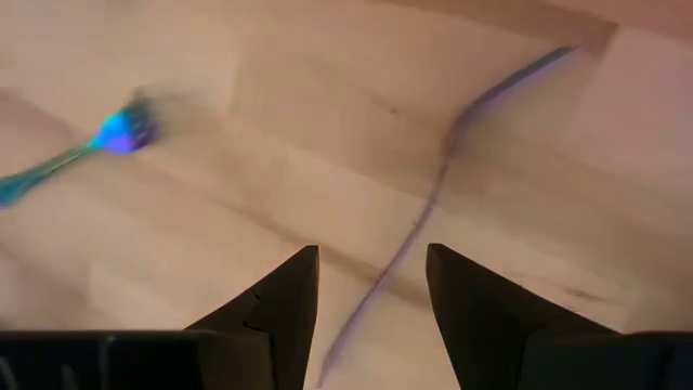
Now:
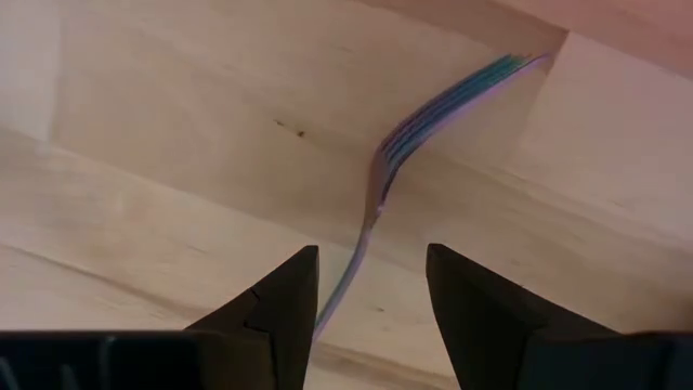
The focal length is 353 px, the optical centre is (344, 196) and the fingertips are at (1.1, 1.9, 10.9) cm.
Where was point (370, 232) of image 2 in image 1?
[441, 186]
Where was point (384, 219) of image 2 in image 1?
[452, 177]
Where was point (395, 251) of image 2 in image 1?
[460, 204]
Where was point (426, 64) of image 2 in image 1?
[490, 57]
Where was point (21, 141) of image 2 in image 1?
[212, 114]
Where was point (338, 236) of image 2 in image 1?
[414, 189]
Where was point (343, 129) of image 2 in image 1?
[425, 107]
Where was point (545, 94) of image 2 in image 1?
[595, 78]
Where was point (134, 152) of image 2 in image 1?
[283, 124]
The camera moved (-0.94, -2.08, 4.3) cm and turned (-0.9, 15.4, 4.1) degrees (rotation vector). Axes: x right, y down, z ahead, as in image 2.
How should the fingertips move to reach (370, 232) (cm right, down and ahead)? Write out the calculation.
In image 1: (441, 186)
Lens distortion: small
Corrected for the turn = (441, 186) rotated by (0.9, -15.4, -4.1) degrees = (343, 178)
Disparity in y = 178 − 232 = -54 px
Pixels from centre = 178 − 196 = -18 px
Depth = (focal length × move down − pixels from centre × move ahead) / disparity = (353 × (-2.08) − (-18) × 4.3) / (-54) = (-734.24 − (-77.4)) / (-54) = -656.84 / (-54) = 12.2 cm
Right of the camera = (x − centre x) × depth / focal length = (370 − 344) × 12.2 / 353 = 0.9 cm
Down from the camera = (y − centre y) × depth / focal length = (232 − 196) × 12.2 / 353 = 1.2 cm
From the fingertips = (right, down, depth) − fingertips = (0.9, 1.2, 12.2) − (1.1, 1.9, 10.9) = (-0.2, -0.7, 1.3) cm
Is that point where the fingertips would close? maybe
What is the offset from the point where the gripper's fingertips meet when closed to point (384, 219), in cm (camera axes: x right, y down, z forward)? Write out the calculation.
In image 1: (452, 177)
Lens distortion: small
Corrected for the turn = (452, 177) rotated by (0.9, -15.4, -4.1) degrees = (352, 168)
Disparity in y = 168 − 219 = -51 px
Pixels from centre = 168 − 196 = -28 px
Depth = (focal length × move down − pixels from centre × move ahead) / disparity = (353 × (-2.08) − (-28) × 4.3) / (-51) = (-734.24 − (-120.4)) / (-51) = -613.84 / (-51) = 12.0 cm
Right of the camera = (x − centre x) × depth / focal length = (384 − 344) × 12.0 / 353 = 1.4 cm
Down from the camera = (y − centre y) × depth / focal length = (219 − 196) × 12.0 / 353 = 0.8 cm
From the fingertips = (right, down, depth) − fingertips = (1.4, 0.8, 12.0) − (1.1, 1.9, 10.9) = (0.3, -1.1, 1.1) cm
Is that point where the fingertips would close? maybe
